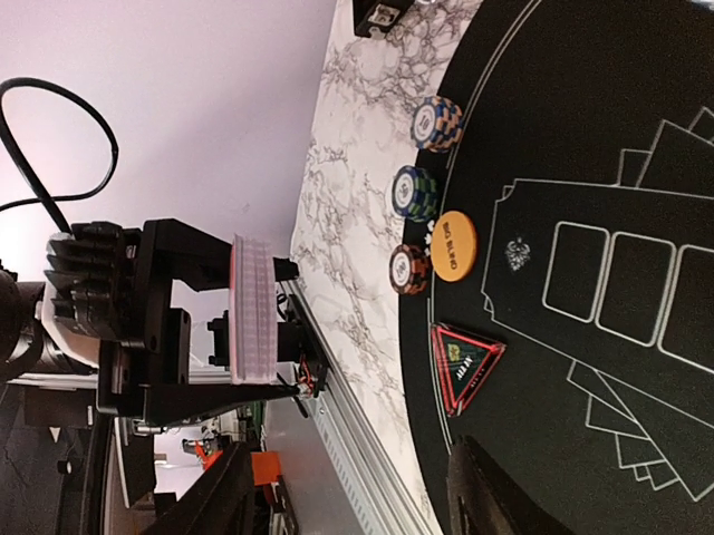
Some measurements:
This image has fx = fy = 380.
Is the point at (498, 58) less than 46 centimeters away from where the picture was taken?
Yes
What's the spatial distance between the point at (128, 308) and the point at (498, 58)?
Roughly 266 millimeters.
